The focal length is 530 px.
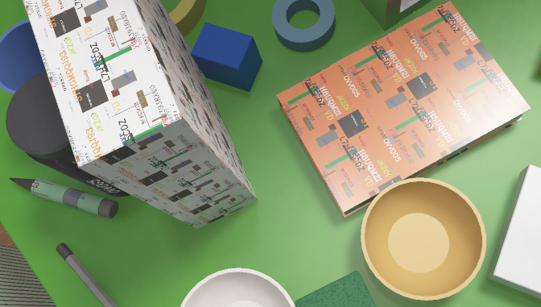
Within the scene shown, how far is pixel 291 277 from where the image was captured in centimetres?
44.8

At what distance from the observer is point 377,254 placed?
1.402ft

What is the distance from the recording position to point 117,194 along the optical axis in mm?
479

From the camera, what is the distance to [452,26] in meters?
0.461

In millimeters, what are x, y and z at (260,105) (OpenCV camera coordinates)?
(-9, -45, 498)

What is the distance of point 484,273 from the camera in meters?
0.423

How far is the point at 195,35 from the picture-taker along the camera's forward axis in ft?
1.743

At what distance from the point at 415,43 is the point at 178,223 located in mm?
263

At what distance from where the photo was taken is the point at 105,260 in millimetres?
479

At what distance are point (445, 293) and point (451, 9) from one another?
0.245 m

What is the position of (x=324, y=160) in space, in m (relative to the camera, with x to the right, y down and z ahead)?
(0.046, 0.006, 0.445)

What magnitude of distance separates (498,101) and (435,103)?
5.1 centimetres

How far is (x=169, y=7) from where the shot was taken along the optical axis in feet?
1.789

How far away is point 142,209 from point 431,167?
0.260m

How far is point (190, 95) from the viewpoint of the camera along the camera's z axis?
13.84 inches

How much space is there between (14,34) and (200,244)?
23.2 cm

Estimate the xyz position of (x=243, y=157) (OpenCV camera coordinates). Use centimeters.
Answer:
(-2.5, 0.4, 48.6)
